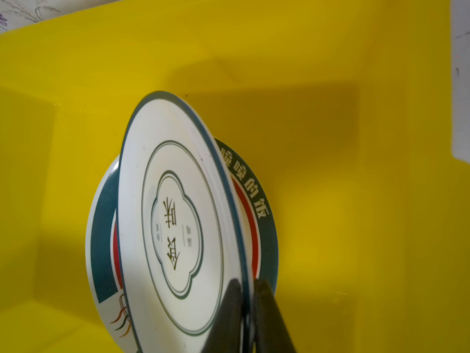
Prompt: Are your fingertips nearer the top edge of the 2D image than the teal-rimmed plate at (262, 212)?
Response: no

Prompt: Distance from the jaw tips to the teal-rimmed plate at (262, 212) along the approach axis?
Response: about 58 millimeters

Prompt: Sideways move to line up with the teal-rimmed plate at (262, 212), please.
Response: 13 millimeters to the right

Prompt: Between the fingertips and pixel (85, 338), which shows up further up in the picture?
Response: the fingertips

